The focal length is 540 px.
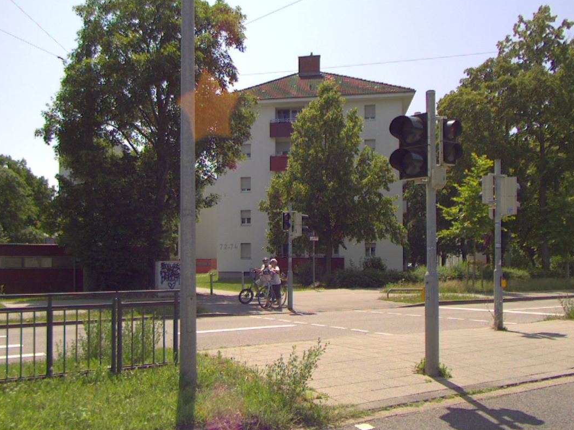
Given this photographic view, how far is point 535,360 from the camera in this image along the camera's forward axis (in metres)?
7.33

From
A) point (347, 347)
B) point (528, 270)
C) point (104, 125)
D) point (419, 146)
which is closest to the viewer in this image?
point (419, 146)

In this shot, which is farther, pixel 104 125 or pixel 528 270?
pixel 528 270

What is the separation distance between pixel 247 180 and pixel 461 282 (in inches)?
899

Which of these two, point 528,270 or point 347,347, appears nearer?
point 347,347

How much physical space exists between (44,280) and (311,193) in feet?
50.0

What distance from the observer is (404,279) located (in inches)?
972

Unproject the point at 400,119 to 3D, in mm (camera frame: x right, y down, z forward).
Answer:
(1333, -1091, 6632)

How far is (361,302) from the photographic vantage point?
60.4 feet

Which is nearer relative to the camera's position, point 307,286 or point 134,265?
point 134,265

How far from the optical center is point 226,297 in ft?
60.0

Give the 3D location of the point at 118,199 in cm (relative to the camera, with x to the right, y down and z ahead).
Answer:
(-673, -61, 2089)

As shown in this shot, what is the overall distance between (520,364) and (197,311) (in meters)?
9.47

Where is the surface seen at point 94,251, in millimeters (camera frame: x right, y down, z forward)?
(-7611, 1381, 20548)

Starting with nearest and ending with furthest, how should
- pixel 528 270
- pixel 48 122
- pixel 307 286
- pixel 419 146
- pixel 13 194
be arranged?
1. pixel 419 146
2. pixel 48 122
3. pixel 307 286
4. pixel 528 270
5. pixel 13 194

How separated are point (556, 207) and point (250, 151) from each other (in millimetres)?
22729

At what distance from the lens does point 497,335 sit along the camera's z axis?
9.29 metres

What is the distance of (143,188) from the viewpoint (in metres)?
21.6

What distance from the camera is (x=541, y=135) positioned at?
3813 centimetres

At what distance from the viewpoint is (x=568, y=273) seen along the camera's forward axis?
32.1 metres

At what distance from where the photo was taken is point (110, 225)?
20.5 meters

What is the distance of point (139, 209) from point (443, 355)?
1664 centimetres

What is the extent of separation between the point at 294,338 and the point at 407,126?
12.1ft
